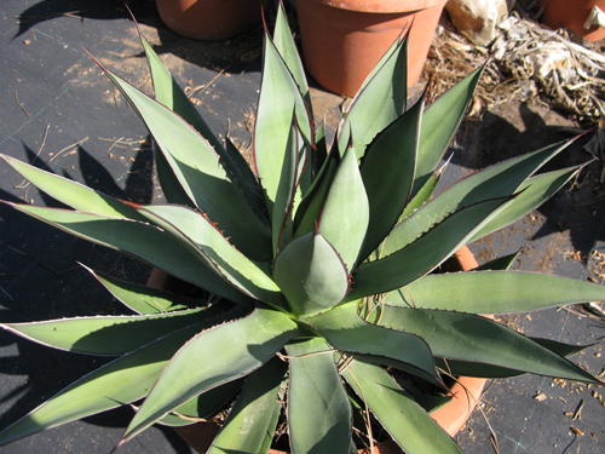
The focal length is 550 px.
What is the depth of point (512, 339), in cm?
44.2
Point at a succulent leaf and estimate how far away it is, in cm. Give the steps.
Pixel: (139, 245)
Endpoints: (9, 203), (248, 298)
Span in the image = √((248 − 9)² + (298 − 203)²) = 257 px
Actual span ≈ 23.0 cm
Distance = focal length × actual span ÷ span in the image = 550 × 23.0 ÷ 257 = 49.2 cm
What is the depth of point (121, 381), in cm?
47.9
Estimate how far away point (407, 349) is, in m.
0.42
